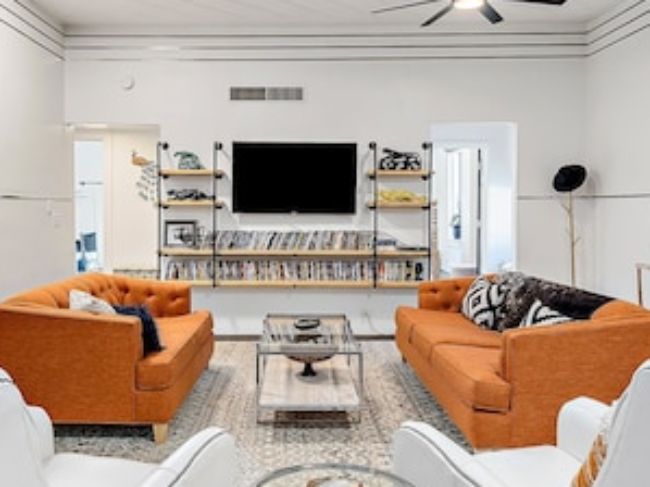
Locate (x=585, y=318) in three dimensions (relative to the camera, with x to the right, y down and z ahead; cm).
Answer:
(155, 44, 388)

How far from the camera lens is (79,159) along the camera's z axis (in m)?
8.68

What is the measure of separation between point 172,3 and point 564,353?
4535 millimetres

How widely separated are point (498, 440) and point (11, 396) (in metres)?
2.70

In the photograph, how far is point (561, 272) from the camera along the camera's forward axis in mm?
6850

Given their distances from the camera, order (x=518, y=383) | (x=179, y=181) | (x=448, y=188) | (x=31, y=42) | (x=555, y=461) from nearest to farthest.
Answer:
(x=555, y=461)
(x=518, y=383)
(x=31, y=42)
(x=179, y=181)
(x=448, y=188)

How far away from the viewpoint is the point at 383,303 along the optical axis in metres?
6.61

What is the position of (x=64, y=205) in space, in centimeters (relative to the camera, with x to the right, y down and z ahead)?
(-270, -40, 639)

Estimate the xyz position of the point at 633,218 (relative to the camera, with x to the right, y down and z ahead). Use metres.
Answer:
(2.78, -0.24, 5.86)

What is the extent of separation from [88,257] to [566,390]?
7.14 meters

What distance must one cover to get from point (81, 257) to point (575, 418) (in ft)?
25.7

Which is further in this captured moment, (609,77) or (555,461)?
(609,77)

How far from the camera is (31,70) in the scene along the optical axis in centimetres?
564

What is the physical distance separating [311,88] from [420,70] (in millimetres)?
1164

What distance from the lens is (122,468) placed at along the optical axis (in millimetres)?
2015

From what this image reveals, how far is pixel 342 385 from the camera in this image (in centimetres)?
405

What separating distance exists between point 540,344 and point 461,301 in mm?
2140

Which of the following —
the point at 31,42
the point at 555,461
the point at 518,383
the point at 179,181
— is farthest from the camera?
the point at 179,181

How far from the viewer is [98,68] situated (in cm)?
649

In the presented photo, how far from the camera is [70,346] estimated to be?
3475 millimetres

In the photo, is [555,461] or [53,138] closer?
[555,461]

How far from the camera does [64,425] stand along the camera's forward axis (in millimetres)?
3728

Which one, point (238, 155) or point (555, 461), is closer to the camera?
point (555, 461)
